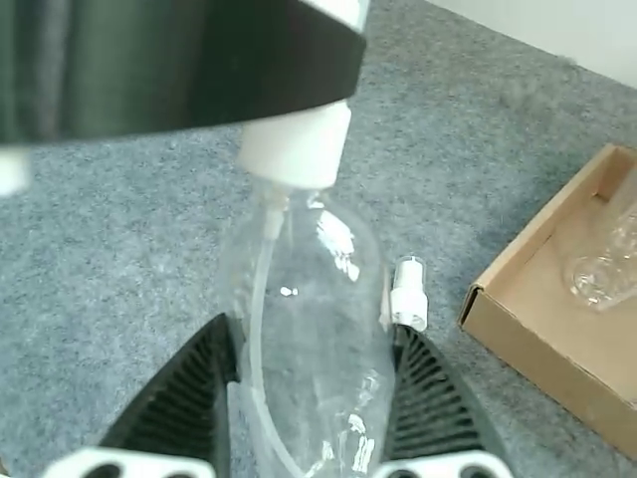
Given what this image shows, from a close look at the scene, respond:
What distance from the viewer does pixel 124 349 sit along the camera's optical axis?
24.6 centimetres

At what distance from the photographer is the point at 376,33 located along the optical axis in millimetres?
469

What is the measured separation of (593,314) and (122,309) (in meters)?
0.27

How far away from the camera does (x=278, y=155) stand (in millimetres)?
90

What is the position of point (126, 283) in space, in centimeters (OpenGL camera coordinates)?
(-12.3, -2.7, -27.3)

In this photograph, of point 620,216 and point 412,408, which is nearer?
point 412,408

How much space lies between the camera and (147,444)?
0.250ft

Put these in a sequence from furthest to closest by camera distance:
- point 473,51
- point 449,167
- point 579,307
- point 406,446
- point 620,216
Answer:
point 473,51 → point 449,167 → point 620,216 → point 579,307 → point 406,446

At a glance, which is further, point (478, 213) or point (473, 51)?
point (473, 51)

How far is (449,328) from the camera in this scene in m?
0.25

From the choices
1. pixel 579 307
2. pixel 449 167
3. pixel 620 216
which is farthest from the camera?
pixel 449 167

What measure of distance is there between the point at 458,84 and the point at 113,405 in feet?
1.19

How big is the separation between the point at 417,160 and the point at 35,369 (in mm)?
276

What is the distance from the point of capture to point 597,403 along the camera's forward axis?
199mm

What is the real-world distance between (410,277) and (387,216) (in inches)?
2.53

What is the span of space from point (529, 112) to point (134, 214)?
31.9 centimetres

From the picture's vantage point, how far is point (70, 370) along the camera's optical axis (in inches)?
9.38

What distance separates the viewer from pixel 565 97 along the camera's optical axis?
0.39m

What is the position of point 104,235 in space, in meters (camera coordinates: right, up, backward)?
(-0.150, 0.003, -0.299)

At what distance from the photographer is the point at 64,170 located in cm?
34.4

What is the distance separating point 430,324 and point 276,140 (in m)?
0.19

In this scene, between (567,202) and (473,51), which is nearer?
(567,202)

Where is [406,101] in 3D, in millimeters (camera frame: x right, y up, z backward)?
(67, 120, -390)
